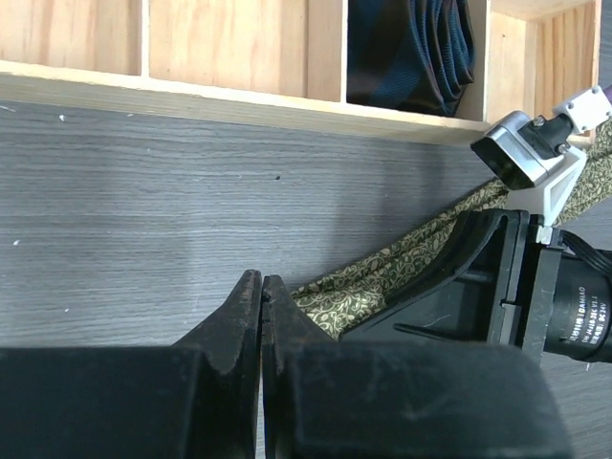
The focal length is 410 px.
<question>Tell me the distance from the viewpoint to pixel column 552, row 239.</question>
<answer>22.7 cm.</answer>
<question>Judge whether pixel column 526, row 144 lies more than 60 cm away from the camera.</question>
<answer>No.</answer>
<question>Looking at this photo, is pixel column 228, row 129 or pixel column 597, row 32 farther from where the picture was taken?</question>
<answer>Pixel column 597, row 32.</answer>
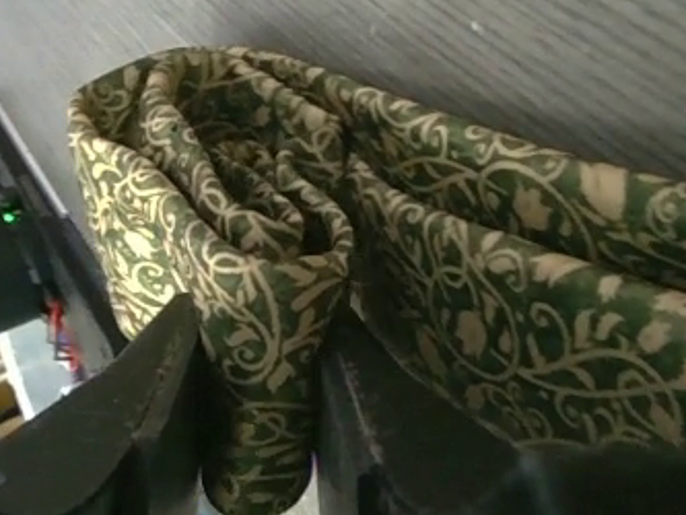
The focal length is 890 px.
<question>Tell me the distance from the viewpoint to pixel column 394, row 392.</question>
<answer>9.9 cm.</answer>
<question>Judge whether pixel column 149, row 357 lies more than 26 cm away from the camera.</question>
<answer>No.</answer>
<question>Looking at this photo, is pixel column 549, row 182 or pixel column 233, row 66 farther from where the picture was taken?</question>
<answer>Pixel column 233, row 66.</answer>
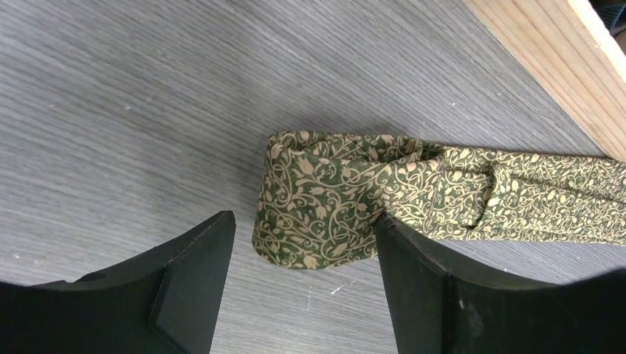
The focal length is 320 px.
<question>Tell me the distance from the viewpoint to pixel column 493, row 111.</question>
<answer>19.3 cm.</answer>
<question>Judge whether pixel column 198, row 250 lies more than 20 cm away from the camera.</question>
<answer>No.</answer>
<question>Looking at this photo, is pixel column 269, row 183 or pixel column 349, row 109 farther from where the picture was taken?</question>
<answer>Pixel column 349, row 109.</answer>
